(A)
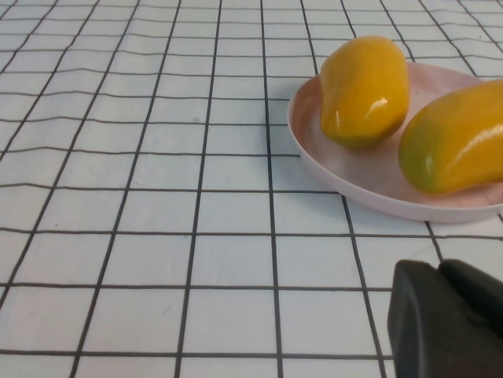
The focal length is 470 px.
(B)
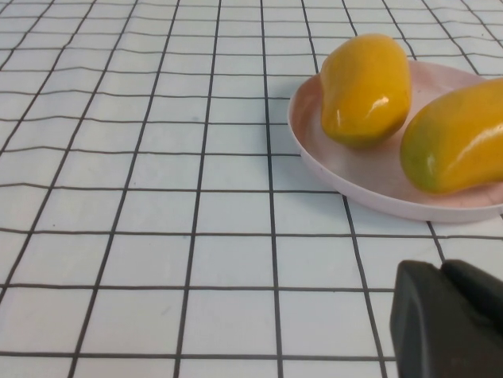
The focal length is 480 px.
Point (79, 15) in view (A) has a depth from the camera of 52.6 cm.
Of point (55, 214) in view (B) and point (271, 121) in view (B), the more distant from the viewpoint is point (271, 121) in view (B).
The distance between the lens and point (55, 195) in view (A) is 30.8 cm.
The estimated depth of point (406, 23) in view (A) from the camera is 51.3 cm.
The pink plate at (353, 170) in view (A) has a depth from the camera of 32.3 cm.
